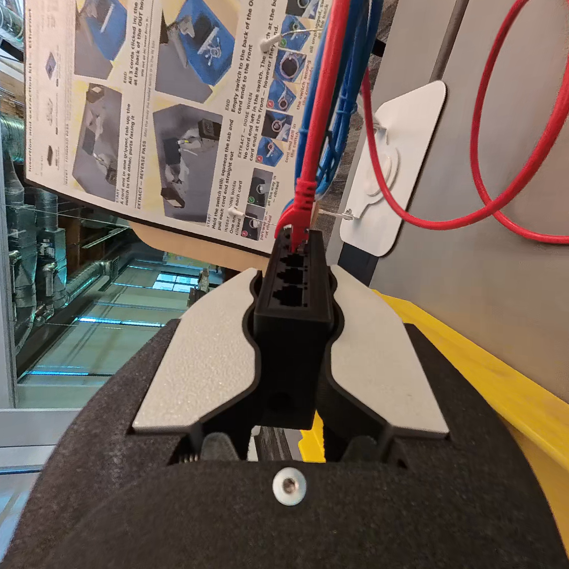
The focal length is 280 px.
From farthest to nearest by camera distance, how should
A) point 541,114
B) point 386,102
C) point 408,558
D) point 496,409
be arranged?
point 386,102
point 541,114
point 496,409
point 408,558

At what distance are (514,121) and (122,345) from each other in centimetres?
535.6

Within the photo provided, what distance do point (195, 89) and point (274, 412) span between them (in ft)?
1.156

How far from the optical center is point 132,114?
33.7cm

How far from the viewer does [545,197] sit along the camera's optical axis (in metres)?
0.219

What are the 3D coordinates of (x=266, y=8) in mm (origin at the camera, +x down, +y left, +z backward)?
(-279, 18, -292)

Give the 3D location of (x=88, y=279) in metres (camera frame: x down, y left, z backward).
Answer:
(-0.073, 3.434, -5.082)

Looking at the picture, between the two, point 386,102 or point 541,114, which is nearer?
point 541,114

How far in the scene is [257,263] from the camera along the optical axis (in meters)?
0.364

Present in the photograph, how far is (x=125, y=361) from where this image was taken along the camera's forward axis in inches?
170.09

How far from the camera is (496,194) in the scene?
256 mm

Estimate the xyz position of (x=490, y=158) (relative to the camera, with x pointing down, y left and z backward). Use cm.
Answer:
(-12.1, -20.0, -26.8)

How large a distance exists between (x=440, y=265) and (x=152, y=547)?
33.1 cm

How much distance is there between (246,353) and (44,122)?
508 millimetres

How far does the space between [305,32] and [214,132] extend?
13.6 cm

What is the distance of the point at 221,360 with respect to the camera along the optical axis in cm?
7.9

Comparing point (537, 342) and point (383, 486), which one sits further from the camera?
point (537, 342)

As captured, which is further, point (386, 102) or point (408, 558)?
point (386, 102)

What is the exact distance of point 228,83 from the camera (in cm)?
31.4

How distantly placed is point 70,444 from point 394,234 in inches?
15.33

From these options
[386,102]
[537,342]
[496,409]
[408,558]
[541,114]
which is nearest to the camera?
[408,558]

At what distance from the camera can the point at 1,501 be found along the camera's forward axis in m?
2.326

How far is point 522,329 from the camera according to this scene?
0.220 metres
